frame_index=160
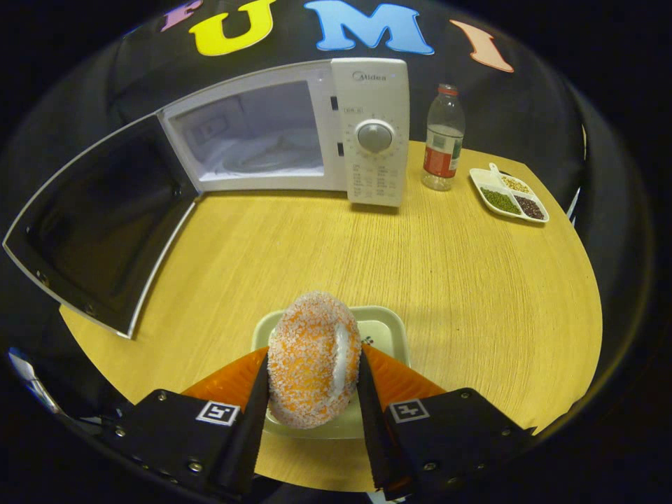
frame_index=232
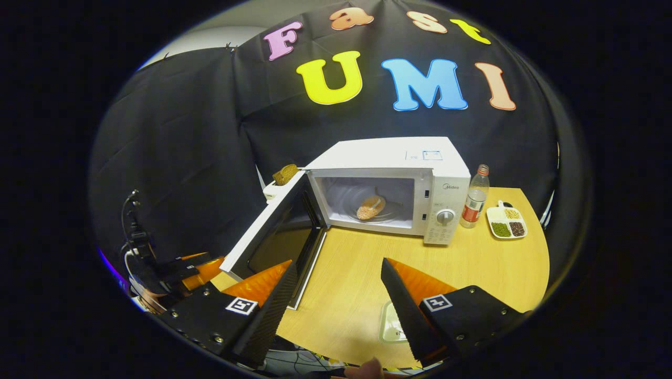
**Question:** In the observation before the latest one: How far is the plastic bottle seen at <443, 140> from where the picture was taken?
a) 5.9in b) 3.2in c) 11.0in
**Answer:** c

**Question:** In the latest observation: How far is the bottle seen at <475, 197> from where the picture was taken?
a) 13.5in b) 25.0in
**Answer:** a

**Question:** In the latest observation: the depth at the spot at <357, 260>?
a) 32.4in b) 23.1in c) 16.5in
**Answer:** c

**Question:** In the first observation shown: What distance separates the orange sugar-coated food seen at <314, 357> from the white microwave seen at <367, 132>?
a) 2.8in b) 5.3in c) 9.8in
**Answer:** c

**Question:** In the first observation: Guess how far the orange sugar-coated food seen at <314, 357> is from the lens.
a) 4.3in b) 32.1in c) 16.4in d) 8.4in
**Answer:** a

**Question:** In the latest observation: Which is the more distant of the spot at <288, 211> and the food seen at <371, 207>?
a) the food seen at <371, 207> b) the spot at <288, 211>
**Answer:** a

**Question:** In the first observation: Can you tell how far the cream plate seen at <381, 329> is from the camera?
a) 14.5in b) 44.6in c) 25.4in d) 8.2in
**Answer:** d

